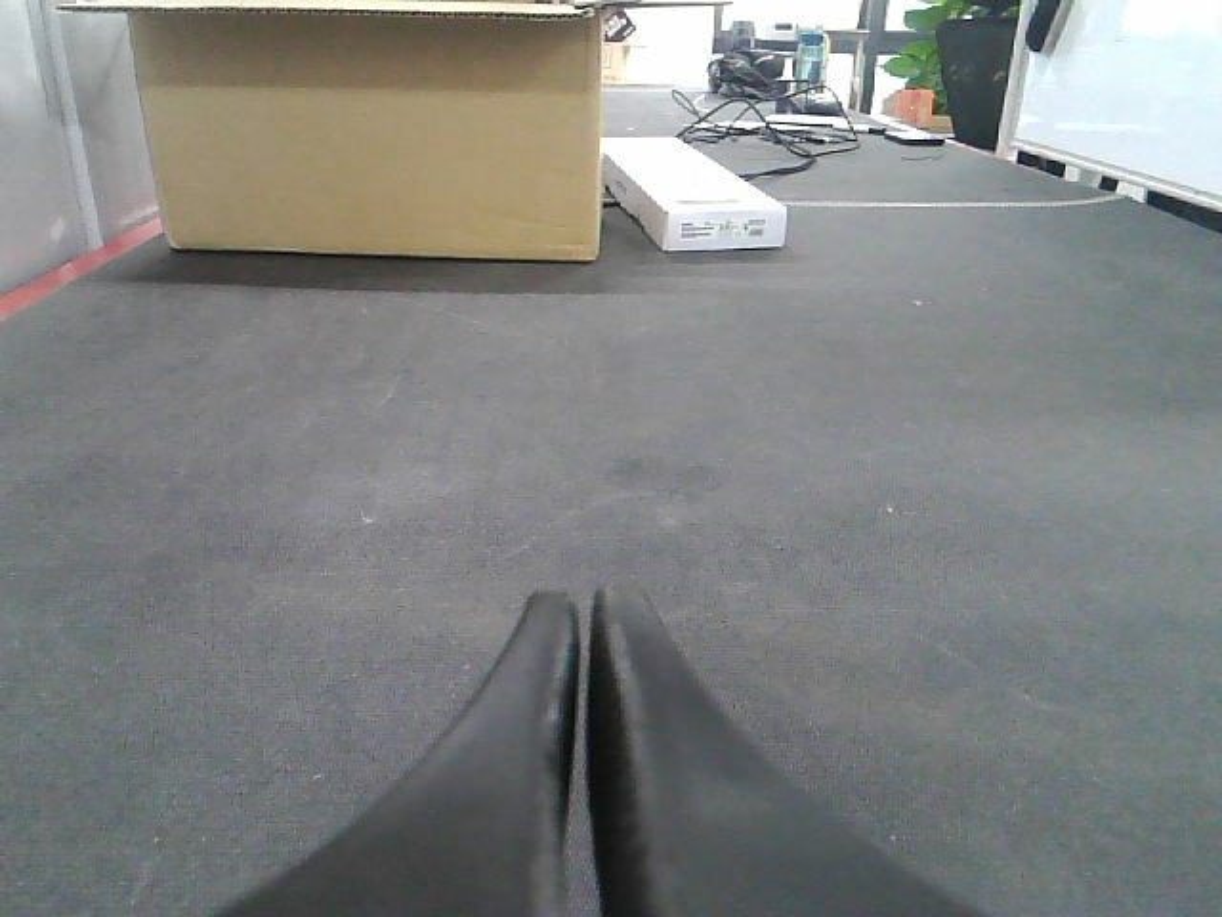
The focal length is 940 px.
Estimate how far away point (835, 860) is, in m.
0.065
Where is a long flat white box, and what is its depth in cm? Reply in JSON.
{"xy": [692, 190], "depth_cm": 113.9}
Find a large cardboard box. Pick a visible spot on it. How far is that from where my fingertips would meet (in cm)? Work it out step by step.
Where the fingertips would meet: pixel (592, 653), depth ≈ 12.0 cm
Large cardboard box: pixel (373, 132), depth ≈ 94.2 cm
Forward = object depth - fingertip depth = 94.2 - 12.0 = 82.2 cm
Right of the fingertips ≈ -21.6 cm
Down from the fingertips ≈ -31.3 cm
Total distance = √(forward² + right² + down²) = √(82.2² + (-21.6)² + (-31.3)²) = 90.6 cm
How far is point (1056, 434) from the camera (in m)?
0.606
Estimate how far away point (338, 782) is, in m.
0.330
